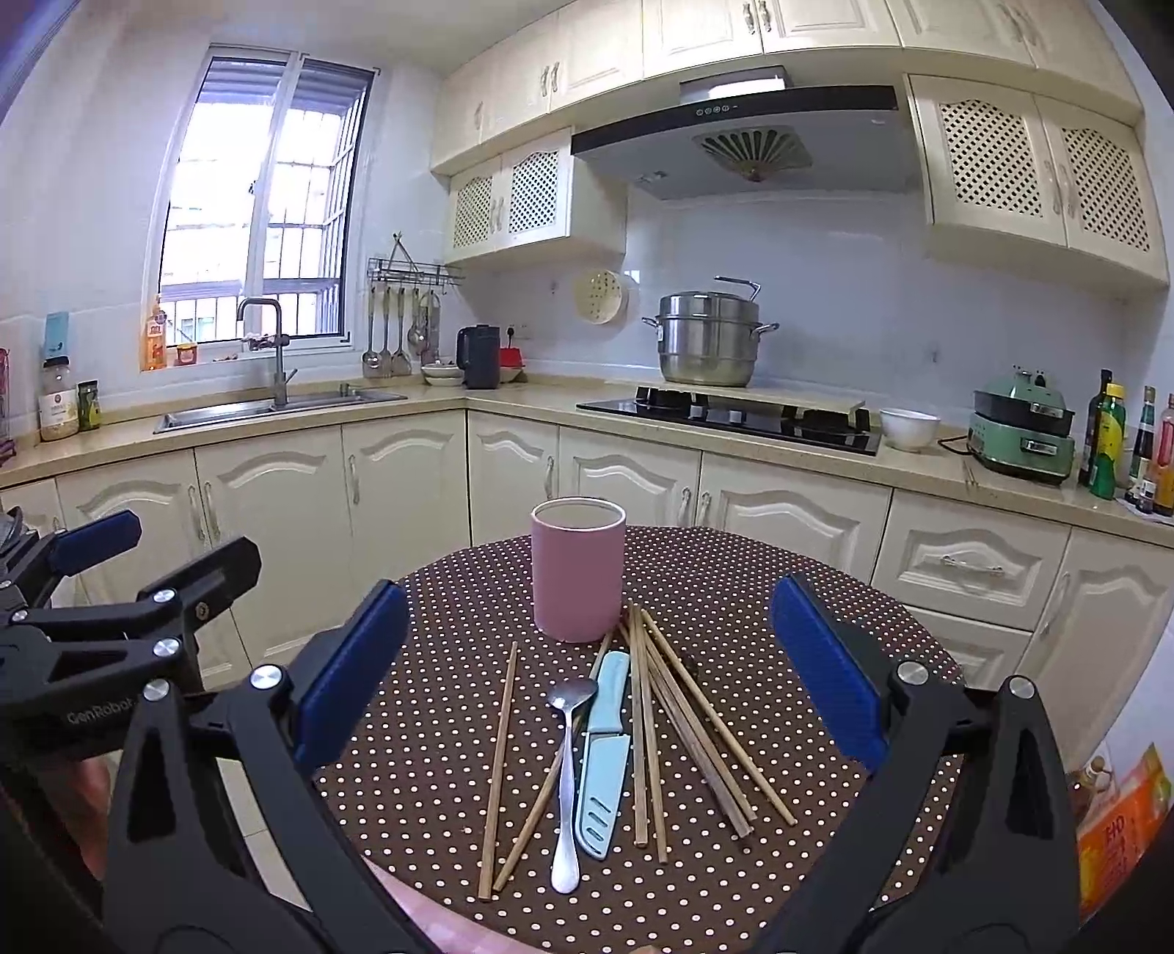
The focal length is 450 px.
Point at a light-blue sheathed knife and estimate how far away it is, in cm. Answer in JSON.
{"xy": [604, 756], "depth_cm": 23.4}
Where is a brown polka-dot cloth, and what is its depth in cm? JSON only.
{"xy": [456, 661], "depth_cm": 32.4}
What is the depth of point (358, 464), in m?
1.118
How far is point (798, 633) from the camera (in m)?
0.092
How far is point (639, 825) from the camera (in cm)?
18.1
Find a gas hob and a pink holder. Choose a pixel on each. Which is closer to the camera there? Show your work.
Gas hob: pixel (734, 419), depth ≈ 95.1 cm
Pink holder: pixel (578, 569), depth ≈ 35.0 cm
Compare the depths: 35.0 < 95.1
Closer: pink holder
